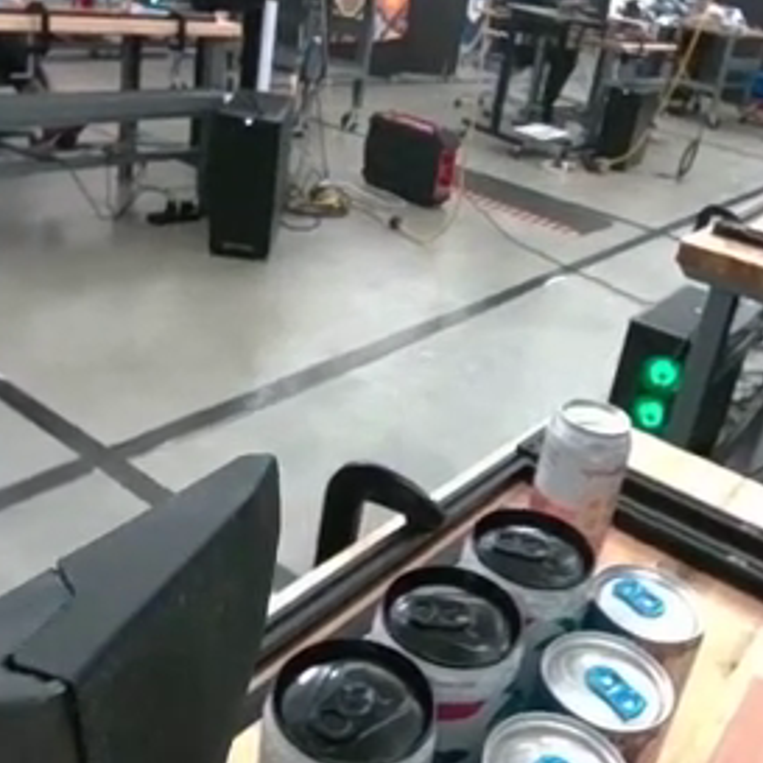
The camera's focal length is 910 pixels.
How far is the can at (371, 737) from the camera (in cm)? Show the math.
Real size ≈ 5.5 cm
Endpoints: (261, 737), (434, 737)
Size in pixels = 434 - 261 = 173 px
Distance = focal length * real size / size in pixels = 910 * 5.5 / 173 = 28.9 cm
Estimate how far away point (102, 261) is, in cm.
351.3
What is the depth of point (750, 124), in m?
5.811
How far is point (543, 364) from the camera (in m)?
3.306
